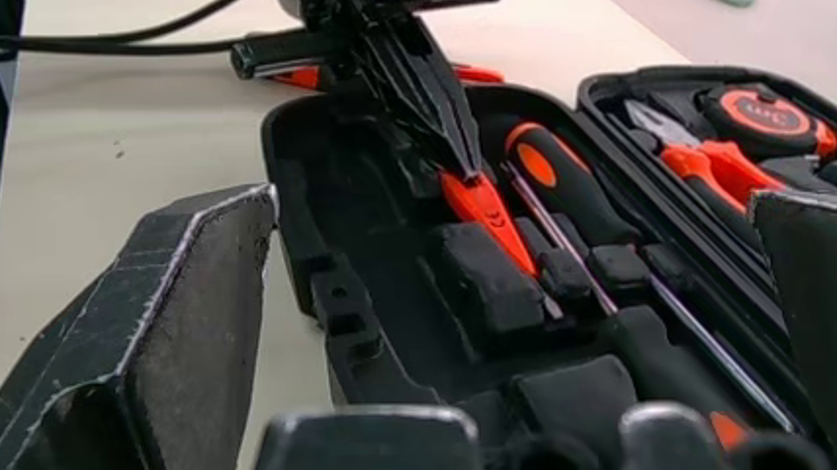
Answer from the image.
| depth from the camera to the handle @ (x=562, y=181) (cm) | 31 |
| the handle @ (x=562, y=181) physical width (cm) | 2 |
